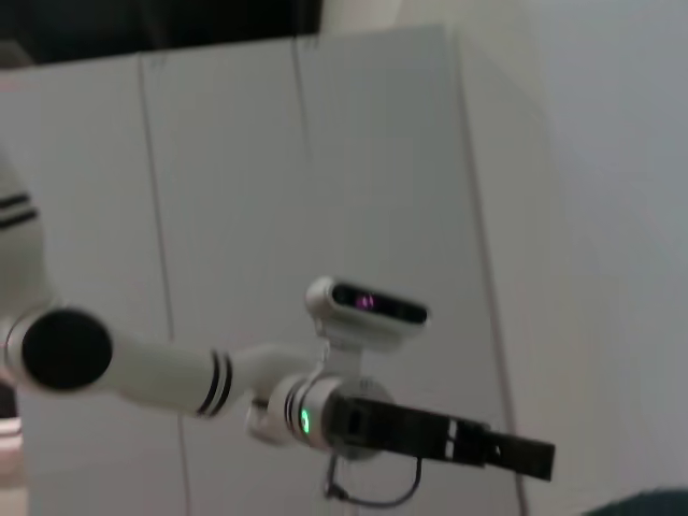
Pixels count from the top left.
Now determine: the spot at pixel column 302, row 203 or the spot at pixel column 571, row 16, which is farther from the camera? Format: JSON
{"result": "spot at pixel column 302, row 203"}
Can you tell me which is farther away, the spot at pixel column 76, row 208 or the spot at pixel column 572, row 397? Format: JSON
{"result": "spot at pixel column 76, row 208"}
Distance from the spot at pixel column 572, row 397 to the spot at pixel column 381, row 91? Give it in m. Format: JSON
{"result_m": 0.70}
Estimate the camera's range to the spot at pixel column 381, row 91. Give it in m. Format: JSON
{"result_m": 1.34}
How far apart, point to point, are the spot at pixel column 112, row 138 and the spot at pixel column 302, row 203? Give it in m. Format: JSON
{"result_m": 0.40}
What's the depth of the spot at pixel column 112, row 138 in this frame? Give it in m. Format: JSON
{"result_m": 1.30}
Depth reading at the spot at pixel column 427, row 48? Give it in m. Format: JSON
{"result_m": 1.34}
